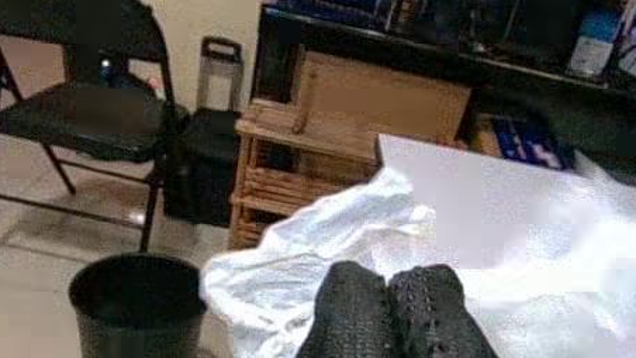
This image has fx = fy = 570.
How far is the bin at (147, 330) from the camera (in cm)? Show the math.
Physical size ≈ 19.5 cm
Edges: (80, 342), (200, 321)
Size in the image = √((200 - 80)² + (342 - 321)²) = 122 px
Distance = focal length × physical size / size in the image = 570 × 19.5 / 122 = 91.1 cm
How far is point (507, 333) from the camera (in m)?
0.12
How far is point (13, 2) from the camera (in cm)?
111.3
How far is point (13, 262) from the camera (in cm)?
132.7
